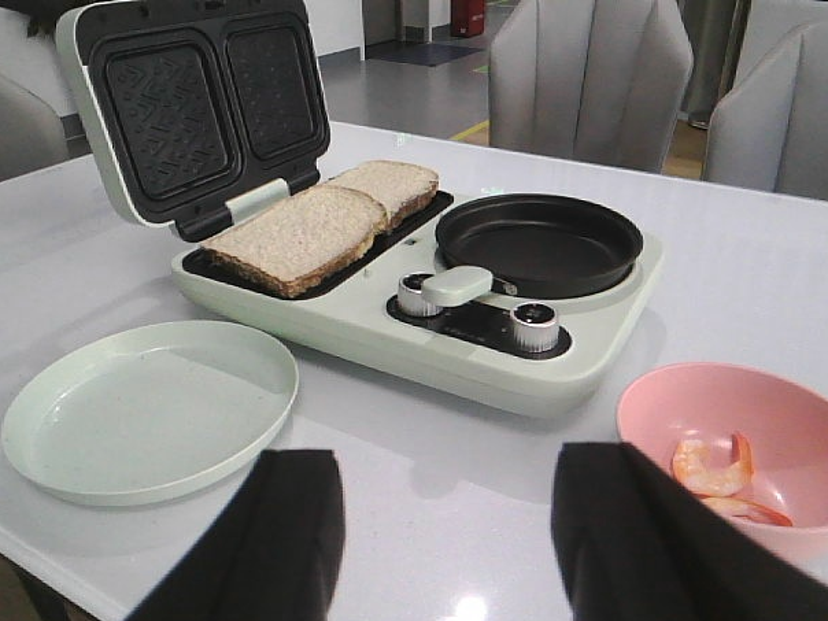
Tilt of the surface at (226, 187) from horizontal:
73 deg
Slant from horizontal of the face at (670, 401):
66 deg
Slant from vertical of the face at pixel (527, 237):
88 deg
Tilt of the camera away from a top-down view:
59 deg
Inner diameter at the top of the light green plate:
17 centimeters
